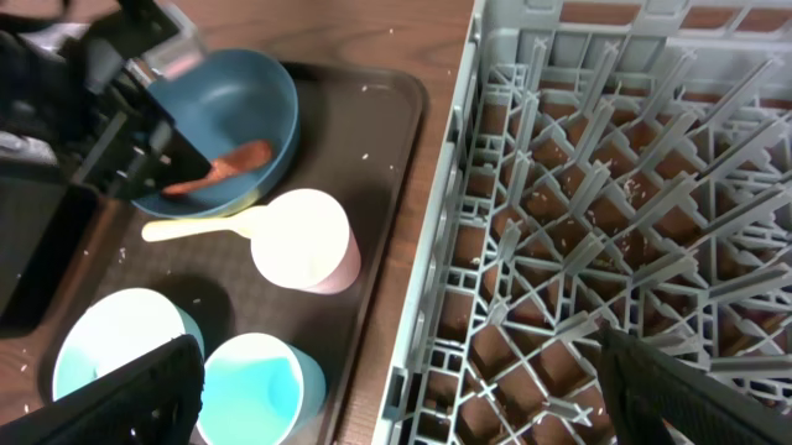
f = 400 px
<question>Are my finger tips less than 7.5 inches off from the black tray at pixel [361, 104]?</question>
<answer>no</answer>
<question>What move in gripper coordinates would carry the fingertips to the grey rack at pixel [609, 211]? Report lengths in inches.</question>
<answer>7.3 right, 2.6 down, 9.7 forward</answer>
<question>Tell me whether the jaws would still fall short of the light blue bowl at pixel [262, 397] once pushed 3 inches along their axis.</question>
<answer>yes</answer>
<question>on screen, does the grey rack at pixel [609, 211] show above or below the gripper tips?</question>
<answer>above</answer>
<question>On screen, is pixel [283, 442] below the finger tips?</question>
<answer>yes</answer>
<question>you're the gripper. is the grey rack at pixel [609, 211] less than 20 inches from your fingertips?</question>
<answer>yes</answer>
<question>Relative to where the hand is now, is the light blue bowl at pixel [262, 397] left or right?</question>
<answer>left</answer>
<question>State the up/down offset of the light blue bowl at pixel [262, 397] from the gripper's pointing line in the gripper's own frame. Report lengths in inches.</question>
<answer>7.9 down</answer>
